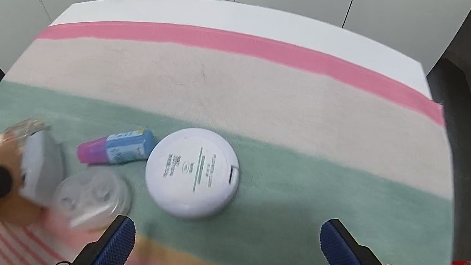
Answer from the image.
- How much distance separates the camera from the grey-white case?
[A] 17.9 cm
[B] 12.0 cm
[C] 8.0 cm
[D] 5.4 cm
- [B] 12.0 cm
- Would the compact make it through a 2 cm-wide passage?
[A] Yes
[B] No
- [B] No
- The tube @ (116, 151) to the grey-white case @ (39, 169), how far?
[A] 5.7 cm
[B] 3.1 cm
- [A] 5.7 cm
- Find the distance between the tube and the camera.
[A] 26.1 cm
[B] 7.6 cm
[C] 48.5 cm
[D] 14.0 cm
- [D] 14.0 cm
